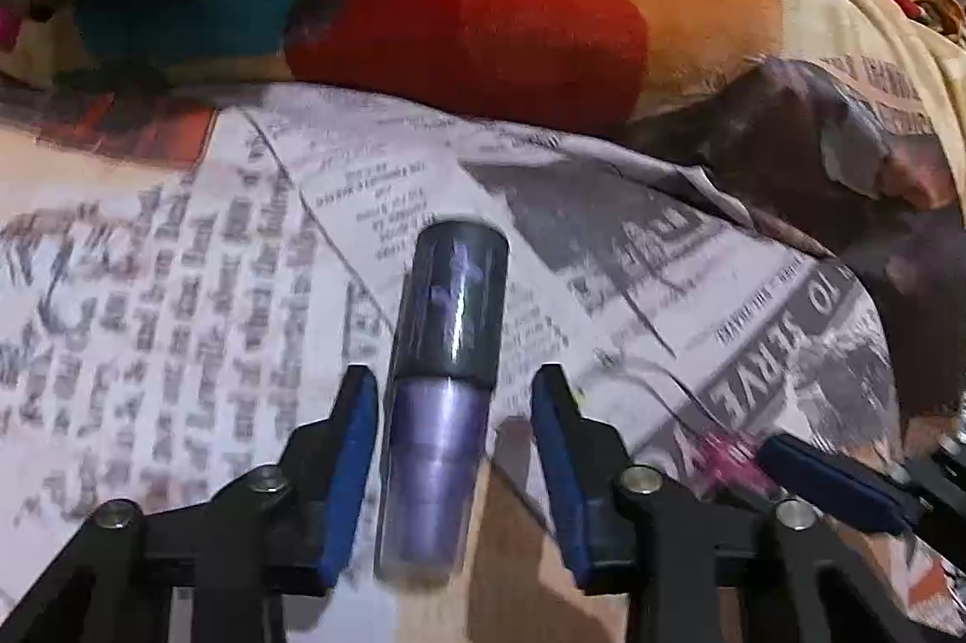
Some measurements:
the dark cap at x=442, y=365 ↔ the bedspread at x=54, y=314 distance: 0.114m
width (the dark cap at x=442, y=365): 0.025m
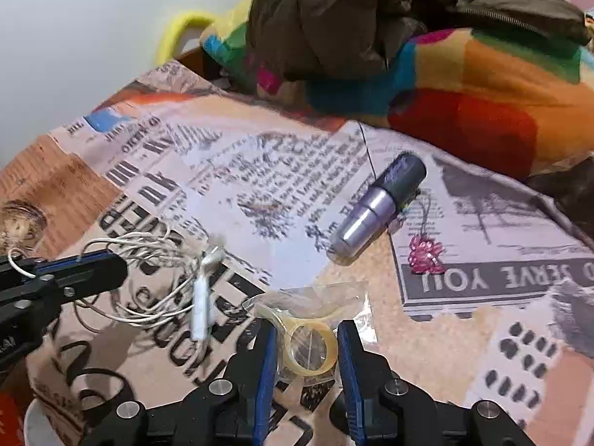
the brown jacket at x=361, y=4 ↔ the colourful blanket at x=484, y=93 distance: 0.157m
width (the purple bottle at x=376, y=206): 0.025m
